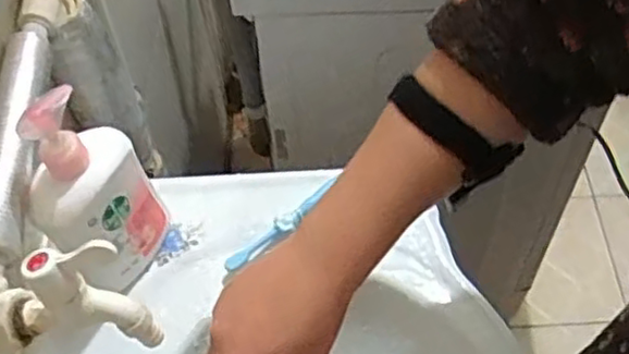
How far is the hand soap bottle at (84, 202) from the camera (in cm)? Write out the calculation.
Endpoints: (19, 120), (155, 257)
Actual span ~ 15.0 cm
Span in the image = sqrt((155 - 19)**2 + (257 - 120)**2) = 193 px
Focal length ~ 720 px
Distance = focal length * actual span / span in the image = 720 * 15.0 / 193 = 56.0 cm
